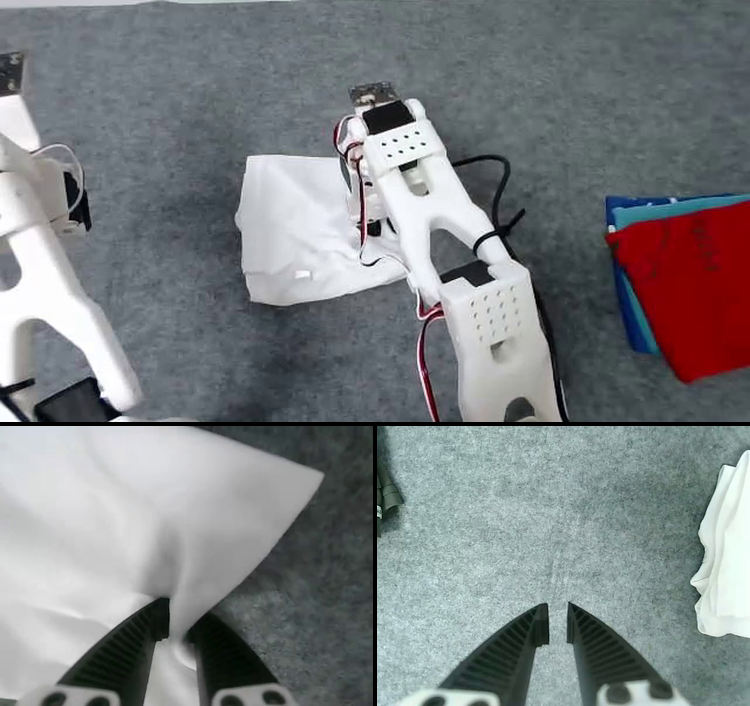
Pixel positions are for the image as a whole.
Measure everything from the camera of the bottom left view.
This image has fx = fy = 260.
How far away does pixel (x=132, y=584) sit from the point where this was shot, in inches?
Along the camera's viewing axis, pixel (x=132, y=584) is 4.8 inches out.

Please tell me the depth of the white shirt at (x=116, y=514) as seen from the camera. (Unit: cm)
From where the picture was taken, the white shirt at (x=116, y=514) is about 10.9 centimetres away.

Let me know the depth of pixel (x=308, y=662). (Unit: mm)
Along the camera's viewing axis, pixel (x=308, y=662) is 149 millimetres out.

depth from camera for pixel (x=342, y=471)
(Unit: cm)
In this image, the depth of pixel (x=342, y=471) is roughly 9.9 centimetres.

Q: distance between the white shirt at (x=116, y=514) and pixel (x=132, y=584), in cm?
Between the white shirt at (x=116, y=514) and pixel (x=132, y=584), the distance is 3.3 centimetres.

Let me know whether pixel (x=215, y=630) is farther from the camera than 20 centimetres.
Nope.

